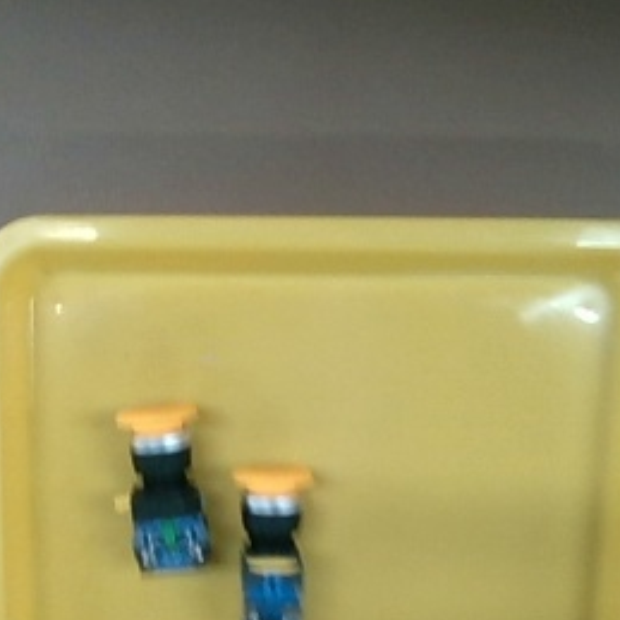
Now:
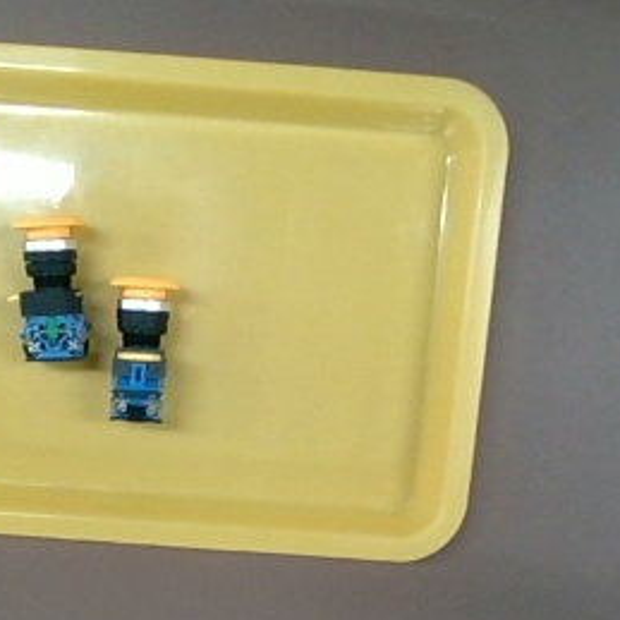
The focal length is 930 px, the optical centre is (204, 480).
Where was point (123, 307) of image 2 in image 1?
[249, 508]
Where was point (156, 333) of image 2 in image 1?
[288, 533]
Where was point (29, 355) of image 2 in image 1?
[144, 564]
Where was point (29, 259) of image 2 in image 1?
[139, 460]
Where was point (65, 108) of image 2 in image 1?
[167, 278]
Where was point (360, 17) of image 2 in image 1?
[503, 150]
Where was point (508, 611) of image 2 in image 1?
out of view
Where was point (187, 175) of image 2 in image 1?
[312, 343]
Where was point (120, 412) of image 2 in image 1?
out of view
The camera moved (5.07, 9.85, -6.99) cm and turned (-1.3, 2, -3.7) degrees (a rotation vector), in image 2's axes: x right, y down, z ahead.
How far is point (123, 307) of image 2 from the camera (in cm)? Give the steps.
Same point in image 1: (249, 508)
Lens distortion: small
With the camera's turn undone = (249, 508) rotated by (1.3, -2, 3.7) degrees = (215, 489)
Shift in y = 489 - 307 = 182 px
Pixels from centre = 489 - 480 = 9 px
Depth = (focal length · move down - pixels from centre · move ahead) / shift = (930 · 9.85 - 9 · (-6.99)) / 182 = (9160.5 - (-62.91)) / 182 = 9223.41 / 182 = 50.7 cm
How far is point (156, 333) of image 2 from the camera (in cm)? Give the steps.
Same point in image 1: (288, 533)
Lens distortion: small
With the camera's turn undone = (288, 533) rotated by (1.3, -2, 3.7) degrees = (252, 516)
Shift in y = 516 - 333 = 183 px
Pixels from centre = 516 - 480 = 36 px
Depth = (focal length · move down - pixels from centre · move ahead) / shift = (930 · 9.85 - 36 · (-6.99)) / 183 = (9160.5 - (-251.64)) / 183 = 9412.14 / 183 = 51.4 cm
